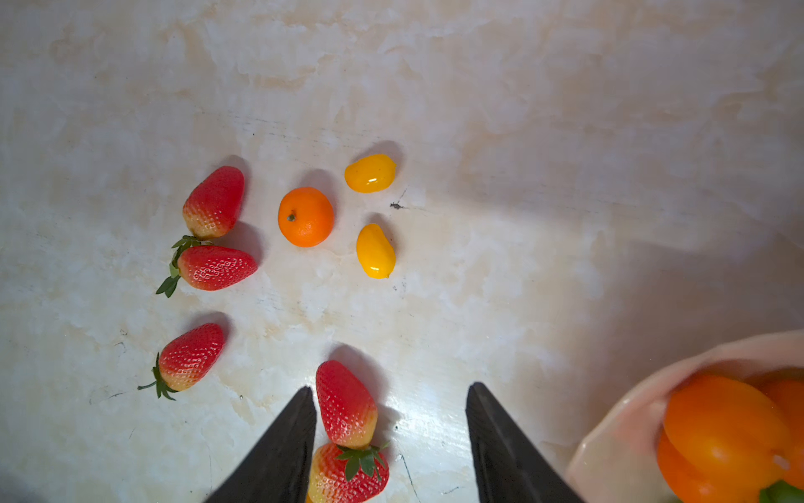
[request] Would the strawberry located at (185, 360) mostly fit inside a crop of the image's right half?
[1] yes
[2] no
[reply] [2]
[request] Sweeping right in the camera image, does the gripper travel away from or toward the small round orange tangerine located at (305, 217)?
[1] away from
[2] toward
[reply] [1]
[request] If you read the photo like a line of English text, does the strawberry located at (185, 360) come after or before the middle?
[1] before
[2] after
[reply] [1]
